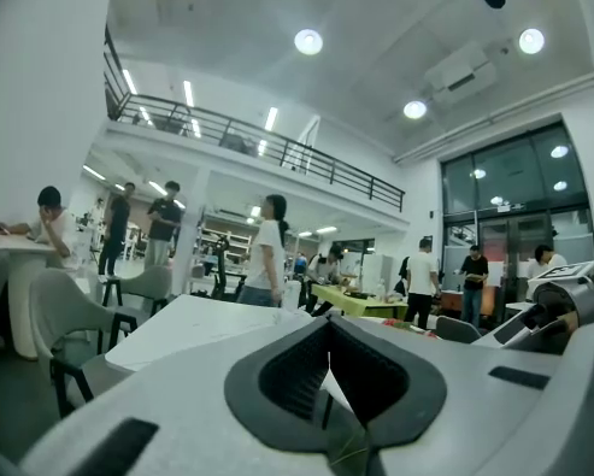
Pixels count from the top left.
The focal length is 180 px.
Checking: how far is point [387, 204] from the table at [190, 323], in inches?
It's about 214.0 inches.

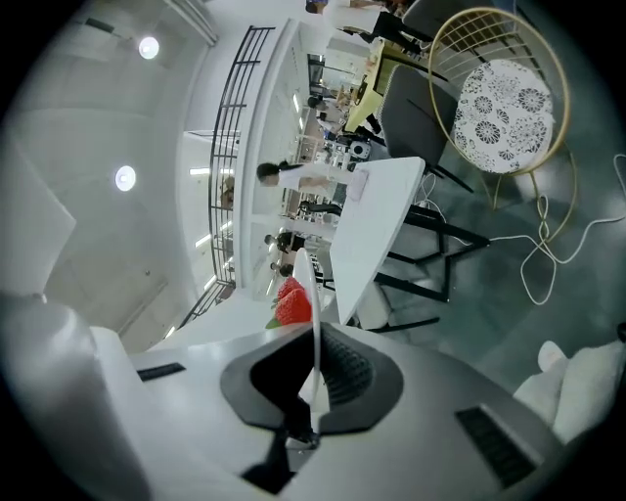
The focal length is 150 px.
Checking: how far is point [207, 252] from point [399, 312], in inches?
It's about 292.5 inches.

